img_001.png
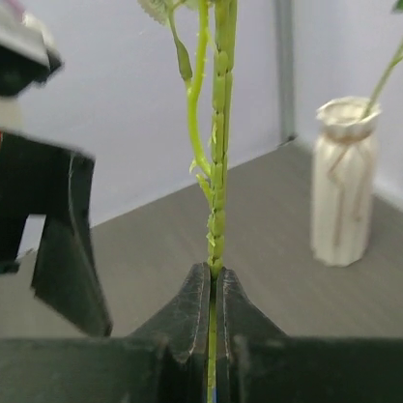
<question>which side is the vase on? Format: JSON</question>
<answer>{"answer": "right"}</answer>
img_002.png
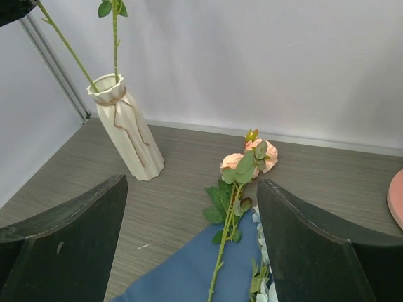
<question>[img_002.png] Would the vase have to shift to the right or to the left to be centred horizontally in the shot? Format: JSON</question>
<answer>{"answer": "right"}</answer>
